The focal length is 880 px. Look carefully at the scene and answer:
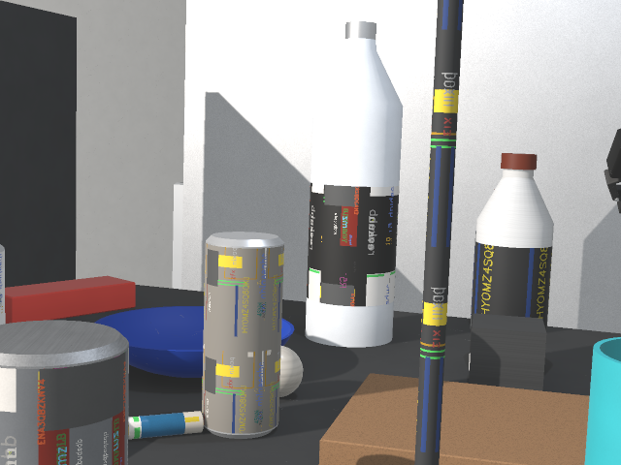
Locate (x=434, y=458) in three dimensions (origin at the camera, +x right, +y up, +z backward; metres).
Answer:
(0.035, -0.065, -0.252)

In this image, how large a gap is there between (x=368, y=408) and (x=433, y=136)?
0.381 m

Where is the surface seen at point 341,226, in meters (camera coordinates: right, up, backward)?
(0.029, 0.006, -0.835)

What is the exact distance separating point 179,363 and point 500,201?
0.298 meters

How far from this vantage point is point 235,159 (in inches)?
52.73

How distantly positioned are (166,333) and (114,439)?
43.1 cm

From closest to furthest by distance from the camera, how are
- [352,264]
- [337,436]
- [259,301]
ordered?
[337,436]
[259,301]
[352,264]

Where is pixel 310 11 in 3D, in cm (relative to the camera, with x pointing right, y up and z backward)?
(0.1, 32.2, -127.7)

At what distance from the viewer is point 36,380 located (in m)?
0.362

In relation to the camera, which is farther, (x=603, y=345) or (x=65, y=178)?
(x=65, y=178)

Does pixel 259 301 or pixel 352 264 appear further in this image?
pixel 352 264

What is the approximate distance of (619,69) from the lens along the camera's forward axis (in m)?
1.149

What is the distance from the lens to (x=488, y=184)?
1219 millimetres

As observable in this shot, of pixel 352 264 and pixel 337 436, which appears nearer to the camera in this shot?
pixel 337 436

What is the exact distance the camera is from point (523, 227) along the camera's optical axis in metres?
0.732

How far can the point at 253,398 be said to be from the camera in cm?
58.2

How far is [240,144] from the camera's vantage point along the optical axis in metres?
1.334

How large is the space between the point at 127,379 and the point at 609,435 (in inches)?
9.00

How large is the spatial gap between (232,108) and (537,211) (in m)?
0.690

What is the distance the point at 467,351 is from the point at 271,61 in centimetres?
62.3

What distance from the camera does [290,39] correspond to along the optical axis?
1.292 meters

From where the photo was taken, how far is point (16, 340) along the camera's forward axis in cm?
38.7

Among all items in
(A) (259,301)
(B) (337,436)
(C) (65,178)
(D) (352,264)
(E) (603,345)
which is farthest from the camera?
(C) (65,178)
